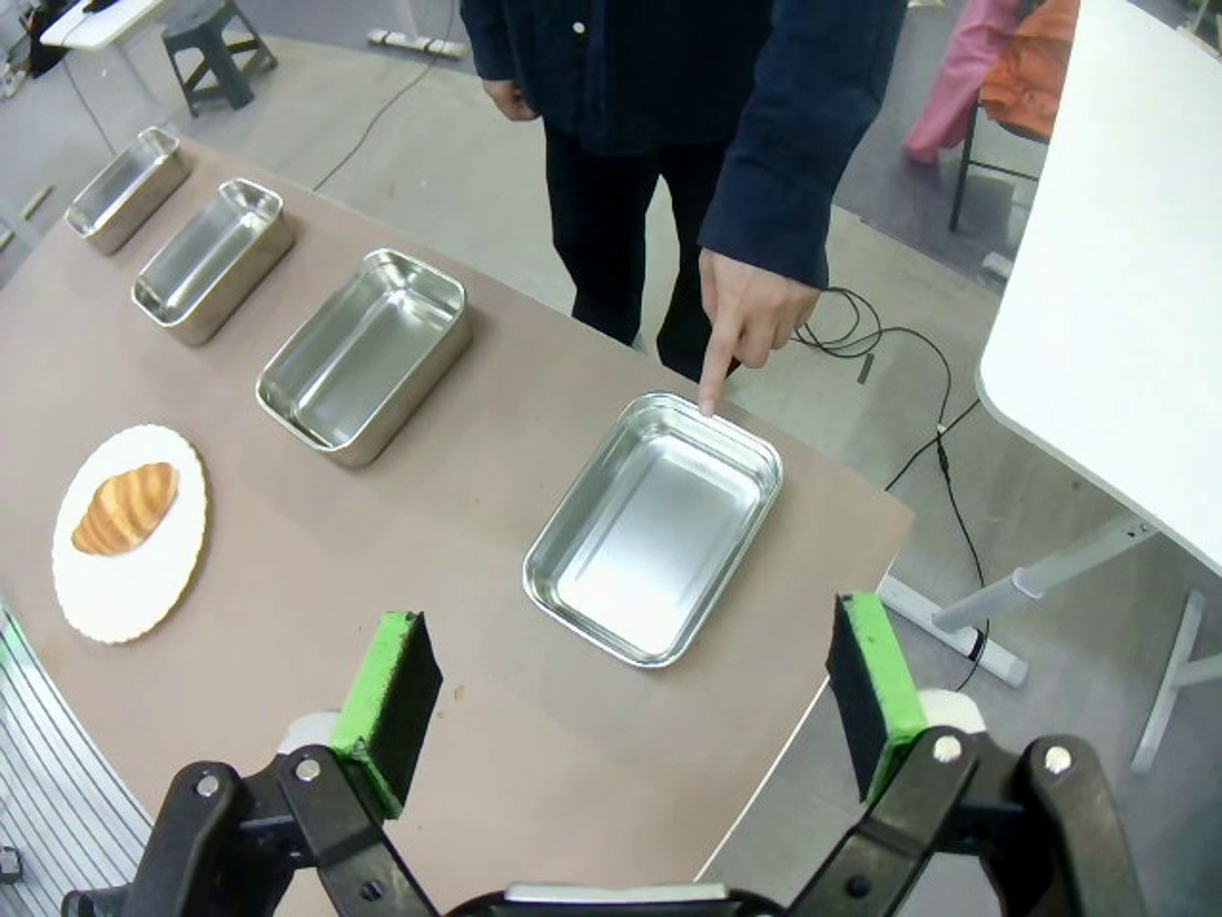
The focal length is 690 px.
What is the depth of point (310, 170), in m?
2.013
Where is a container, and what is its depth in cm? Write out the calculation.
Position in the image: (653, 526)
Edge pixels: (585, 636), (721, 419)
Size in pixels = √((721 - 585)² + (636 - 419)²) = 256 px
Physical size ≈ 18.9 cm
Distance from the camera = focal length × physical size / size in pixels = 690 × 18.9 / 256 = 50.9 cm
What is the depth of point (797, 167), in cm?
43.4
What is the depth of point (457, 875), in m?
0.439
